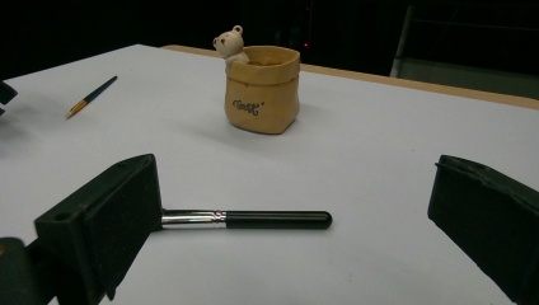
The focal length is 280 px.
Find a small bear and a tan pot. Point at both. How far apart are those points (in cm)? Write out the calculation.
Small bear: at (226, 42), depth ≈ 26.3 cm
Tan pot: at (262, 80), depth ≈ 26.5 cm
Gap across the image ≈ 4.9 cm
Depth gap = 26.5 − 26.3 = 0.2 cm
Total distance = √(gap across the image² + depth gap²) = √(4.9² + 0.2²) = 4.9 cm
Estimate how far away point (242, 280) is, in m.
0.17
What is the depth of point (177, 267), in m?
0.17
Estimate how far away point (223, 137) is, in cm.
30.1
